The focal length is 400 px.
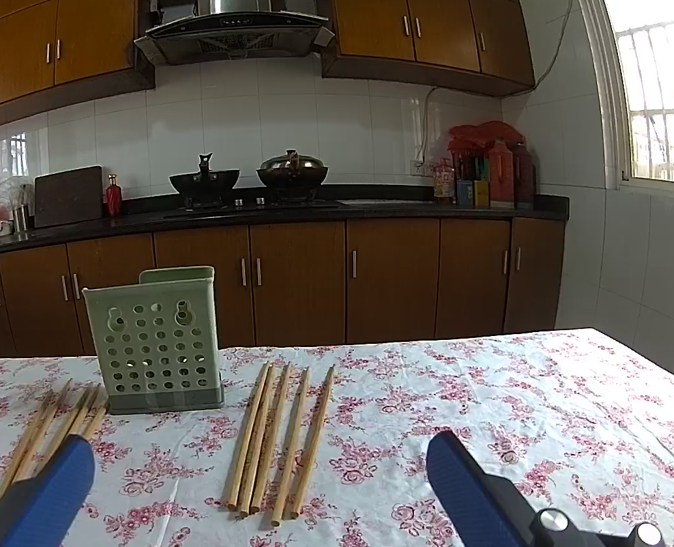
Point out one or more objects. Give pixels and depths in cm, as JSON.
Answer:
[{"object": "pale green perforated utensil holder", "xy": [157, 342], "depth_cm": 35.4}]

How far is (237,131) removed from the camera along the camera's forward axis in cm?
190.7

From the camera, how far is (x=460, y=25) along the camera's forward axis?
1681mm

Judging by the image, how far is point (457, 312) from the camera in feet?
5.663

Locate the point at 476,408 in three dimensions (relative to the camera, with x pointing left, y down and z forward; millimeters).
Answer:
(-155, 139, 399)

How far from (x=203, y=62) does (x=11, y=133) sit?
116.7 cm

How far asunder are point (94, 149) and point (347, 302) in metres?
1.509

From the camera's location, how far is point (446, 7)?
164.8 cm

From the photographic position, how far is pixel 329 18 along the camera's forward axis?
1627mm

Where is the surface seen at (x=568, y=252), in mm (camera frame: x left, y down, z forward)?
(-1164, -141, 1763)

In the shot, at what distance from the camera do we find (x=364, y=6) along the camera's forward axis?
157.4 cm

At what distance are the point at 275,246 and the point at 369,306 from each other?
1.480 feet

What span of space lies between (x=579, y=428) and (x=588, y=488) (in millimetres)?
100

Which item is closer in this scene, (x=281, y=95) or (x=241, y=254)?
(x=241, y=254)

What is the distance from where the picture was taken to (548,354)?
54.3cm

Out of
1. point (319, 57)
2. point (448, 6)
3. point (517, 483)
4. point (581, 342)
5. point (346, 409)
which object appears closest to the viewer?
point (517, 483)

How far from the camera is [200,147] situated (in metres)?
1.880

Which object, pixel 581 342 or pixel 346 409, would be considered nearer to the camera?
pixel 346 409
